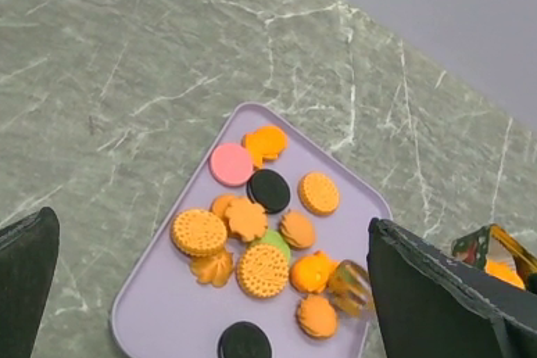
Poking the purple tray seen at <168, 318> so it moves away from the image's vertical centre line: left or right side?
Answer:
right
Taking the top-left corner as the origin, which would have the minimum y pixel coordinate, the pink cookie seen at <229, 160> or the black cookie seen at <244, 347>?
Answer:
the pink cookie
